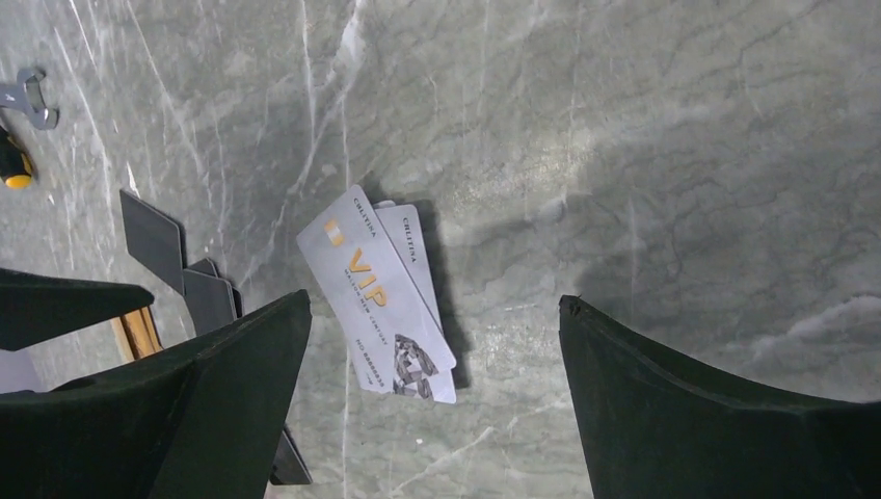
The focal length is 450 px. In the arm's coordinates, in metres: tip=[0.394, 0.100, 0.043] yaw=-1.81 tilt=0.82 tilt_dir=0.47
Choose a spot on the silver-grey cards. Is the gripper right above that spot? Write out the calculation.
Silver-grey cards: at (379, 301)
Going straight down, the gripper lands at: (481, 276)
Error right in the picture ≈ -0.046 m
Error up in the picture ≈ -0.018 m
Picture right, in the arm's axes = (cos(yaw), sin(yaw)) = (cos(-1.81), sin(-1.81)) = (-0.237, -0.972)
Picture up, in the arm's axes = (-sin(yaw), cos(yaw)) = (0.972, -0.237)
Move = error right * picture right + error up * picture up = -0.046 * (-0.237, -0.972) + (-0.018) * (0.972, -0.237) = (-0.007, 0.049) m
New position = tip + move = (0.394, 0.100) + (-0.007, 0.049) = (0.387, 0.149) m
Distance to move = sqrt((-0.007)^2 + 0.049^2) = 0.049 m
Lined up (within 0.02 m)? 0.049 >= 0.02, so no
